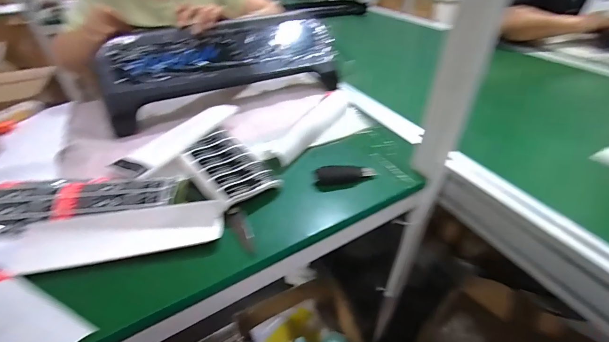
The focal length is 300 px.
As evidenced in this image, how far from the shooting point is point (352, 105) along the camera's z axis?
25.32 inches

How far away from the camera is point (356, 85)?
1.045m

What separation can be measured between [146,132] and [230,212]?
0.987 feet

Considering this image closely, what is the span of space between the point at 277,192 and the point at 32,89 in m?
2.010

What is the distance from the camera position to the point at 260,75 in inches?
26.23

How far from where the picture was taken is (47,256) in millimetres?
399

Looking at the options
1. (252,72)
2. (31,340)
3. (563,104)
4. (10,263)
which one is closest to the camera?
(31,340)

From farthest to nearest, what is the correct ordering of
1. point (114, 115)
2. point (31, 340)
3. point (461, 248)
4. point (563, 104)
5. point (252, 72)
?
point (461, 248)
point (563, 104)
point (252, 72)
point (114, 115)
point (31, 340)

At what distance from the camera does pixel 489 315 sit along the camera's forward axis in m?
0.863

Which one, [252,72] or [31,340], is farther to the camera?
[252,72]

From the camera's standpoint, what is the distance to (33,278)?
1.121ft

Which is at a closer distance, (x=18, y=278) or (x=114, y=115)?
(x=18, y=278)

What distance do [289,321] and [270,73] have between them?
0.799 m

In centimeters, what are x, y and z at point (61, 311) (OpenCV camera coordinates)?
(-28.5, 16.5, 35.2)

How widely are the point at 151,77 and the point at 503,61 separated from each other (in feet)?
3.355

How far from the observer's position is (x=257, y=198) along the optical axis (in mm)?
437

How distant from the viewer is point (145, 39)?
22.10 inches

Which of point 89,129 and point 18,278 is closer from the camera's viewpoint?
point 18,278

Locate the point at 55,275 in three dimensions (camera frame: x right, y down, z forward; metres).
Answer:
(-0.291, 0.122, 0.351)

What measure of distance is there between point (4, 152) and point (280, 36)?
1.872 ft

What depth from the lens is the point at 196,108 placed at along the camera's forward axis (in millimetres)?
642

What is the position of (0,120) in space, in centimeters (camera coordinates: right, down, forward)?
(-61.7, -10.3, 60.8)

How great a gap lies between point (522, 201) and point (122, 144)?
2.195 feet
